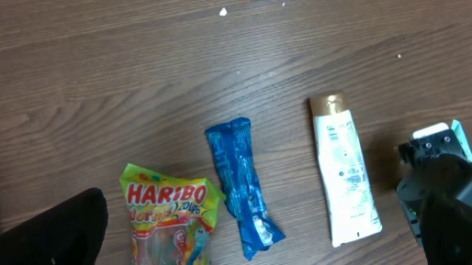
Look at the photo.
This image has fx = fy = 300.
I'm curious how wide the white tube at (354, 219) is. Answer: 0.058 m
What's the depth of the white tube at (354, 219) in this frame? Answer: 0.412 m
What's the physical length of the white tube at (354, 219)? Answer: 0.210 m
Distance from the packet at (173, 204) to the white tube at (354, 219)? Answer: 0.246 m
